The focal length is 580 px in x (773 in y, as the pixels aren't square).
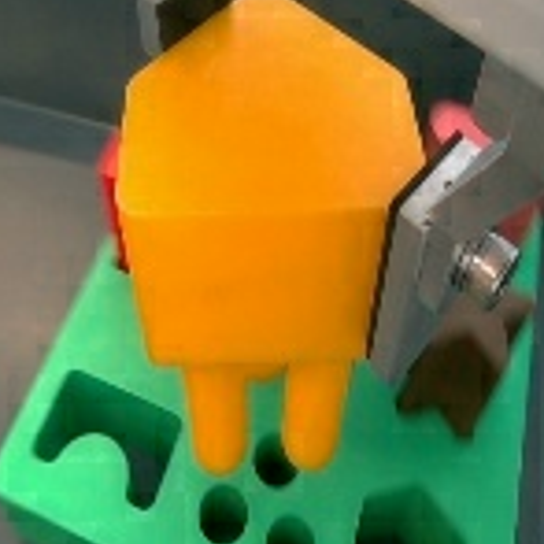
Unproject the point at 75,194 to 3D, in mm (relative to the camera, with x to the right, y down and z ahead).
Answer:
(-137, -40, 405)

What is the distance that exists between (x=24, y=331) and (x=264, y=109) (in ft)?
0.900

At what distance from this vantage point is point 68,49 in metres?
0.416

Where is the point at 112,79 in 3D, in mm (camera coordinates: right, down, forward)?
(-114, -102, 421)

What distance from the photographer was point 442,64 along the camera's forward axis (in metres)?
0.378

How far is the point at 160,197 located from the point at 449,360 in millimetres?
176

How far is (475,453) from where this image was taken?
0.886 ft

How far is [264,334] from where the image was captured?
0.133 m

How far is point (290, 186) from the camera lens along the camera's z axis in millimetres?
114

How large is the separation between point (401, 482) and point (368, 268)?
0.163m

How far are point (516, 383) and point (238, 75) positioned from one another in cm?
21.9

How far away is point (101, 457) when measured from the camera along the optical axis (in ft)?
0.850

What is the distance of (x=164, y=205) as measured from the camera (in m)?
0.112

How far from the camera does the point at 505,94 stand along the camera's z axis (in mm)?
95

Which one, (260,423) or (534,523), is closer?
(260,423)

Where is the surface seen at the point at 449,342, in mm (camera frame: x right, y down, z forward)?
(75, 23, 245)

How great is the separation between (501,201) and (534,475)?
0.265 meters

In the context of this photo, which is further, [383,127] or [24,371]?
[24,371]

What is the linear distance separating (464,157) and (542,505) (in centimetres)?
26.1

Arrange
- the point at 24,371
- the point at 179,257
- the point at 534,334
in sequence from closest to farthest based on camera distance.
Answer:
the point at 179,257, the point at 24,371, the point at 534,334

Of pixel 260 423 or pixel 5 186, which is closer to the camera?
pixel 260 423

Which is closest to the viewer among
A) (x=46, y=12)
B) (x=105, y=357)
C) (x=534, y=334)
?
(x=105, y=357)

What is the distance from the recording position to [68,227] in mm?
390
